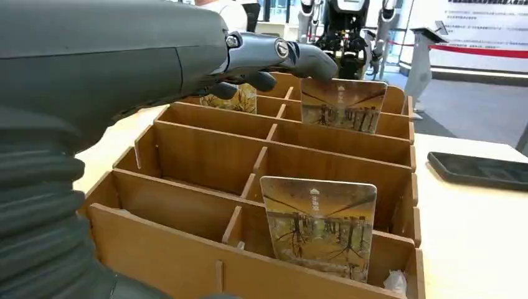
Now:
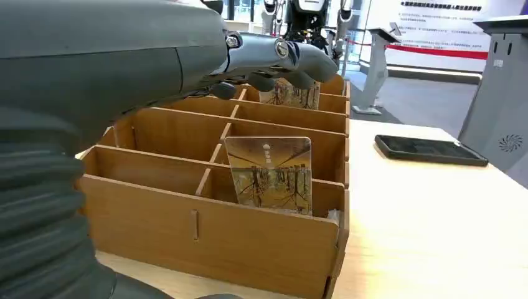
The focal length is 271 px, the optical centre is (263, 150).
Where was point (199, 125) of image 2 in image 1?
[230, 147]
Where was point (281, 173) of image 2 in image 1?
[331, 224]
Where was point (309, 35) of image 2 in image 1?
[347, 36]
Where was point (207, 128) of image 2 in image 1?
[239, 151]
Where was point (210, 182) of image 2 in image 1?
[241, 221]
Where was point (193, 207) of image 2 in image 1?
[218, 256]
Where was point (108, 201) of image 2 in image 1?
[122, 237]
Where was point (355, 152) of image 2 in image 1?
hidden
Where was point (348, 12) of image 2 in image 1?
[390, 11]
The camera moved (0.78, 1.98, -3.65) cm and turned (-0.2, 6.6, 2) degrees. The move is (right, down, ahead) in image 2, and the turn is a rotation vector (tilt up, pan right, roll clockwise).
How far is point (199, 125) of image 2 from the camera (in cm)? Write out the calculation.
In image 1: (230, 147)
Lens distortion: small
With the camera's turn undone = (230, 147) rotated by (0.2, -6.6, -2) degrees = (198, 148)
Parallax in y = 148 - 125 = 23 px
Pixels from centre = 148 - 150 = -2 px
Depth = (focal length * move down - pixels from centre * move ahead) / parallax = (271 * 1.98 - (-2) * (-3.65)) / 23 = (536.58 - 7.3) / 23 = 529.28 / 23 = 23.0 cm
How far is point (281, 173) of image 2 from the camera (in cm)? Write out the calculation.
In image 1: (331, 224)
Lens distortion: small
With the camera's turn undone = (331, 224) rotated by (0.2, -6.6, -2) degrees = (301, 220)
Parallax in y = 220 - 173 = 47 px
Pixels from centre = 220 - 150 = 70 px
Depth = (focal length * move down - pixels from centre * move ahead) / parallax = (271 * 1.98 - 70 * (-3.65)) / 47 = (536.58 - (-255.5)) / 47 = 792.08 / 47 = 16.9 cm
